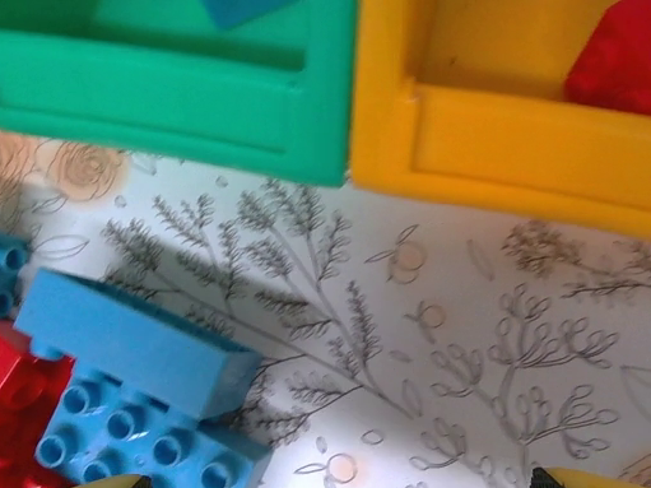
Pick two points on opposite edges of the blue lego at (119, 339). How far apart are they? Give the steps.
Physical span ~ 6.9 cm
Opposite edges: (24, 301), (247, 390)
Span in the image = sqrt((247 - 24)**2 + (390 - 301)**2) = 240 px
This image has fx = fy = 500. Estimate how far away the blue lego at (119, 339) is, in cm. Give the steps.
Depth = focal length * physical span / span in the image = 500 * 6.9 / 240 = 14.4 cm
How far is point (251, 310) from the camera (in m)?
0.16
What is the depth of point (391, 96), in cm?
11.3
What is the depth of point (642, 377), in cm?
14.4
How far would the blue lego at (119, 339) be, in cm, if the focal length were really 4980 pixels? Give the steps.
Depth = focal length * physical span / span in the image = 4980 * 6.9 / 240 = 143.2 cm
